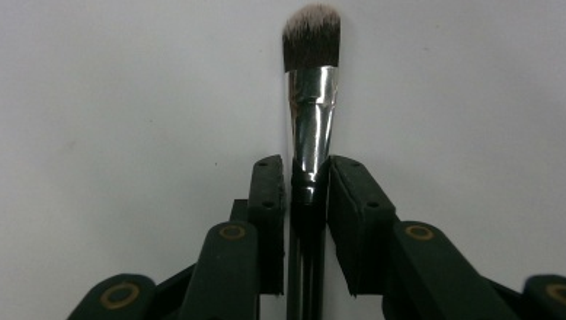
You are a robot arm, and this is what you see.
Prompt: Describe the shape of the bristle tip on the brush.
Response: Flat with a rounded top

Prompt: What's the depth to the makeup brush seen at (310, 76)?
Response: 88mm

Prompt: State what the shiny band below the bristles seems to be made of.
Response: Polished silver metal

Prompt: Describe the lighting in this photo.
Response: Dim and somewhat grey

